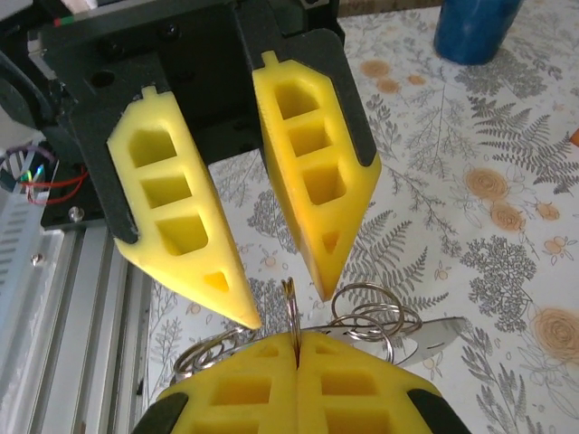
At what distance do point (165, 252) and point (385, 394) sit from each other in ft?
0.189

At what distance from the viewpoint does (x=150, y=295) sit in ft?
0.965

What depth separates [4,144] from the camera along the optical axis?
40.4cm

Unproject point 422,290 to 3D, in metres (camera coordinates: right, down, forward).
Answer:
(0.104, 0.059, 0.283)

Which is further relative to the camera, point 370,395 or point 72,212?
point 72,212

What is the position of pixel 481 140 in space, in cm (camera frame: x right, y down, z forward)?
(20.4, -8.2, 37.7)

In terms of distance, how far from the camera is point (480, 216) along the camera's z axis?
32.2 cm

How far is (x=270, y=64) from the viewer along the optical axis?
0.316 ft

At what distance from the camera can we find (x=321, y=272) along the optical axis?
0.092 m

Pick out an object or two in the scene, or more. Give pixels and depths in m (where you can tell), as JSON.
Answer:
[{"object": "silvery key blade", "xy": [439, 334], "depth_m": 0.257}, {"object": "keyring", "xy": [289, 303]}]

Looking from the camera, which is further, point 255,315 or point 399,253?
point 399,253

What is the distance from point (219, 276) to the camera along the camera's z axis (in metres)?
0.089

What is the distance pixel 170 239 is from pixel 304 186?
0.122 ft

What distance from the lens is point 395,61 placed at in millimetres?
469

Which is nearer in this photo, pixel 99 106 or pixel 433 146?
pixel 99 106

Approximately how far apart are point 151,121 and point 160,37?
0.027m

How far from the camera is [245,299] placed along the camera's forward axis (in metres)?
0.088

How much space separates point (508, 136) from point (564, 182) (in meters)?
0.074
